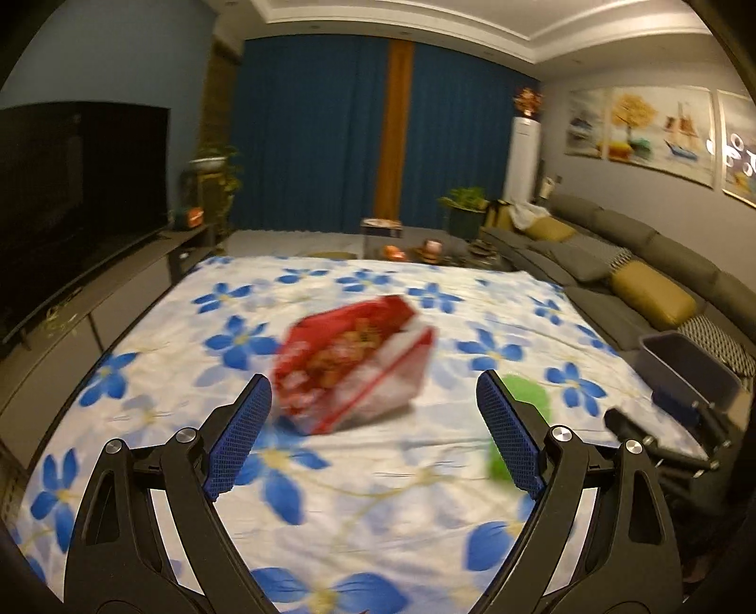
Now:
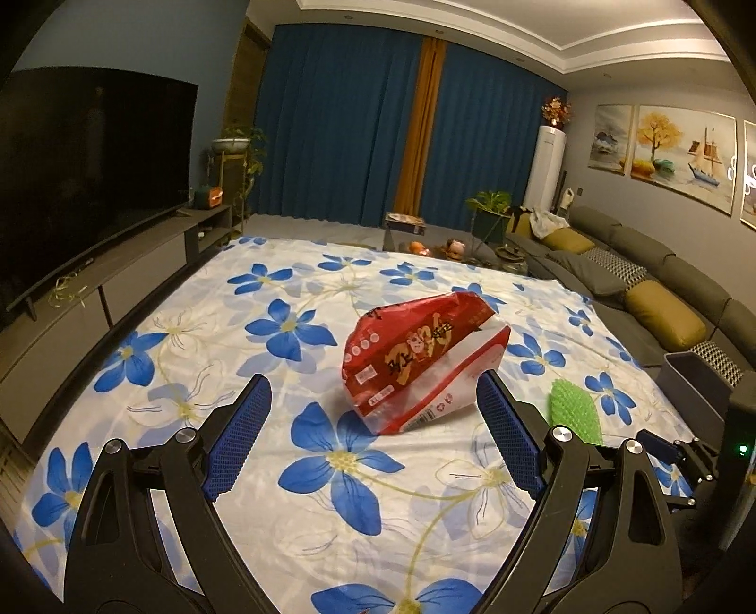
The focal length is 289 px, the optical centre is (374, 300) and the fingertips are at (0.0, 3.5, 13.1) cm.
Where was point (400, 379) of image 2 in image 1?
[326, 382]
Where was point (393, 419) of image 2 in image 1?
[323, 420]
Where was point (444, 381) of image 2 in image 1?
[372, 383]
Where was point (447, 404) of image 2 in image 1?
[378, 405]
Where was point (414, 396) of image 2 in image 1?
[342, 398]
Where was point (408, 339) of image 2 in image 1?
[332, 345]
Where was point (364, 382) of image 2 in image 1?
[293, 387]
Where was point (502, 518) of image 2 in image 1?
[429, 517]
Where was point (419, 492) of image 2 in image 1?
[343, 489]
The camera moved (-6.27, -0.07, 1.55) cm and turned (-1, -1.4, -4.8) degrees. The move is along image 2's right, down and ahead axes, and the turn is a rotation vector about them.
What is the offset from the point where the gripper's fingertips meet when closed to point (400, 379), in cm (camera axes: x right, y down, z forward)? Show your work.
Match in image 1: (326, 382)
Lens distortion: small
Without the rotation = (326, 382) rotated by (1, 1.4, 4.8) degrees = (327, 372)
Shift in x = 327 - 400 = -73 px
Pixels from centre = 327 - 374 = -47 px
Depth = (focal length * move right - pixels from centre * move ahead) / shift = (289 * (-6.27) - (-47) * 1.55) / (-73) = (-1812.03 - (-72.85)) / (-73) = -1739.18 / (-73) = 23.8 cm
Right of the camera = (x - centre x) * depth / focal length = (400 - 374) * 23.8 / 289 = 2.1 cm
Down from the camera = (y - centre y) * depth / focal length = (379 - 300) * 23.8 / 289 = 6.5 cm
Offset = (right, down, depth) - fingertips = (2.1, 6.5, 23.8) - (0.0, 3.5, 13.1) = (2.1, 3.0, 10.7) cm
Between the fingers? no
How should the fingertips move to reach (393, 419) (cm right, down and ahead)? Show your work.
Match in image 1: (323, 420)
Lens distortion: too large to triangulate
Depth by eye: about 21.7 cm
Right of the camera: about 1.5 cm
Down from the camera: about 9.5 cm
Offset = (right, down, depth) - fingertips = (1.5, 9.5, 21.7) - (0.0, 3.5, 13.1) = (1.5, 6.0, 8.6) cm
Between the fingers? no
